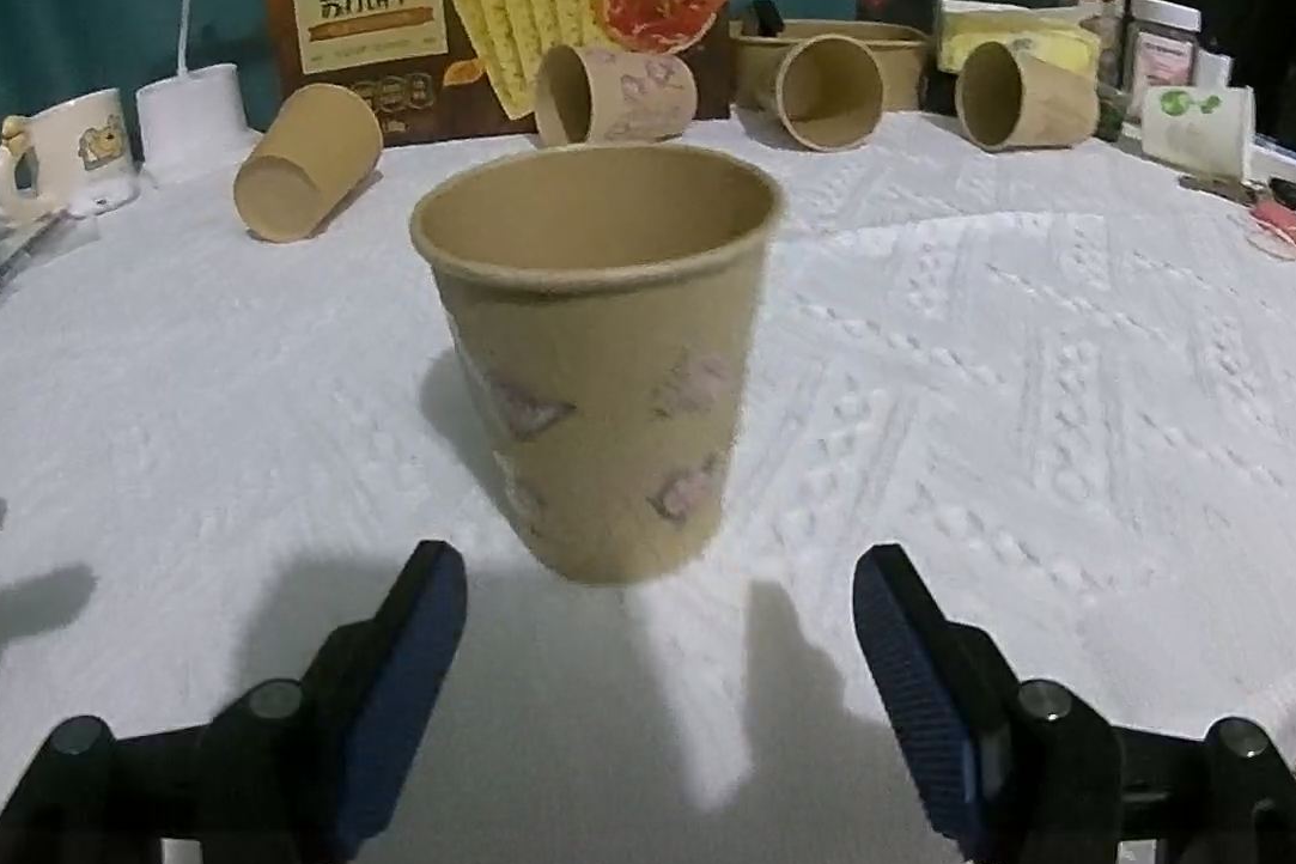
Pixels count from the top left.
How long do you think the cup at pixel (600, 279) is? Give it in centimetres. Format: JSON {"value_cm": 9.7}
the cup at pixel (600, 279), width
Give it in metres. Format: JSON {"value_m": 0.057}
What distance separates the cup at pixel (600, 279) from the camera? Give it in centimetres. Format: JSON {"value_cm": 11.1}
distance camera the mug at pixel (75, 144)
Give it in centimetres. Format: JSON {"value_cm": 42.3}
